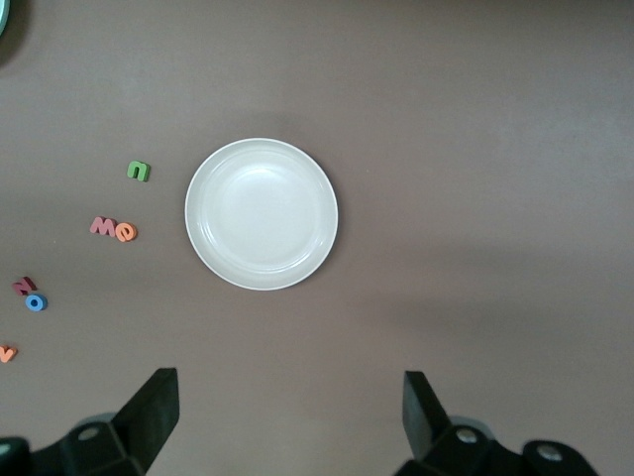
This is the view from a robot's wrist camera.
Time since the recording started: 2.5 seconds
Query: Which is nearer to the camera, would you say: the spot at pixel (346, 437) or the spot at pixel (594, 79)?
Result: The spot at pixel (594, 79)
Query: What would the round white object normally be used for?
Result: Serving food
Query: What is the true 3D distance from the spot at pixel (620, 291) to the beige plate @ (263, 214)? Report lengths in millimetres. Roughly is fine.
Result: 503 mm
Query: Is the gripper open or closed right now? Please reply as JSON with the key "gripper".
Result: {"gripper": "open"}
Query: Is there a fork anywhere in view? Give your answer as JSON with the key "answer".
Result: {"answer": "no"}
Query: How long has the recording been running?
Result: 2.5 seconds
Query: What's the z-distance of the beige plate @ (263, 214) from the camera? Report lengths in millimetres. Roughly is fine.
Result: 515 mm
